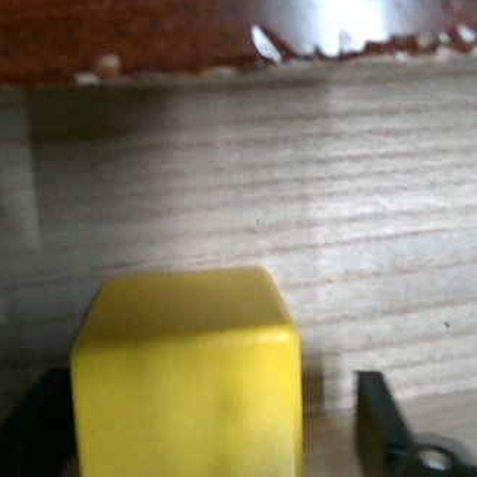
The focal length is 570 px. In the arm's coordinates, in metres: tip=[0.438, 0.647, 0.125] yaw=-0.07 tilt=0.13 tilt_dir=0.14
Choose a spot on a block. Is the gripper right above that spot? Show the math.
Block: at (185, 404)
Going straight down, the gripper lands at: (221, 392)
Gap right in the image ≈ -0.010 m
Gap up in the image ≈ 0.016 m (as if seen from straight overhead; perspective puts the point's pixel below the landing spot)
Image right, in the arm's axes = (cos(yaw), sin(yaw)) = (cos(-0.07), sin(-0.07)) = (0.998, -0.070)
Image up, in the arm's axes = (-sin(yaw), cos(yaw)) = (0.070, 0.998)
Move = gap right · image right + gap up · image up = -0.010 · (0.998, -0.070) + 0.016 · (0.070, 0.998) = (-0.009, 0.017) m
Target = tip + move = (0.438, 0.647) + (-0.009, 0.017) = (0.429, 0.664) m
Distance to move = √((-0.009)² + 0.017²) = 0.019 m
Lined up (within 0.02 m)? 0.019 < 0.02, so yes
